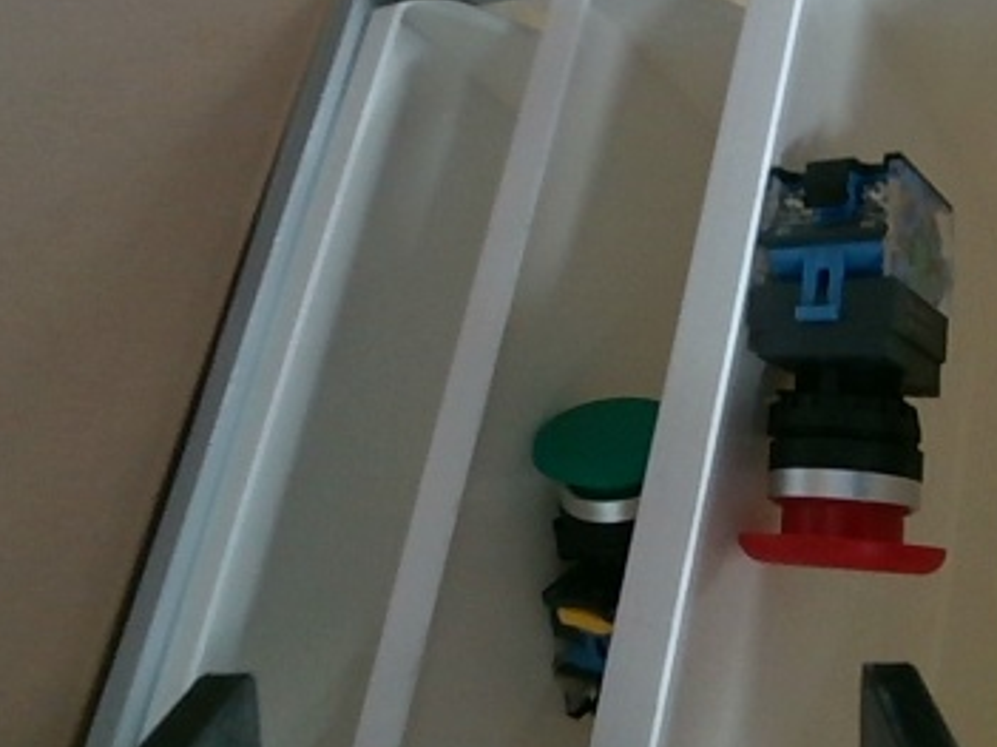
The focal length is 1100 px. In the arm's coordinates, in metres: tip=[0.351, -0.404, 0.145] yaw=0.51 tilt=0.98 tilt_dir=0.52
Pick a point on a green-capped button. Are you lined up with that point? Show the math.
Green-capped button: at (589, 450)
Going straight down, the gripper lands at: (31, 538)
Gap right in the picture ≈ 0.078 m
Gap up in the picture ≈ 0.017 m
Picture right, in the arm's axes = (cos(yaw), sin(yaw)) = (cos(0.51), sin(0.51)) = (0.873, 0.488)
Picture up, in the arm's axes = (-sin(yaw), cos(yaw)) = (-0.488, 0.873)
Move = gap right × picture right + gap up × picture up = 0.078 × (0.873, 0.488) + 0.017 × (-0.488, 0.873) = (0.060, 0.053) m
Goal = tip + move = (0.351, -0.404) + (0.060, 0.053) = (0.411, -0.351) m
Distance to move = √(0.060² + 0.053²) = 0.080 m
Lined up (within 0.02 m)? 0.080 ≥ 0.02, so no
